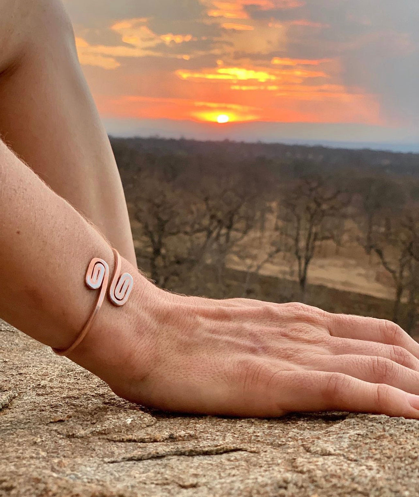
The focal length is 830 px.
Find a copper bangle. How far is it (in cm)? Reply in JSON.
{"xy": [102, 282], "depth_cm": 44.0}
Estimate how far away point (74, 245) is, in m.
0.431
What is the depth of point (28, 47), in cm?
55.7
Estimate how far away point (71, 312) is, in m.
0.428
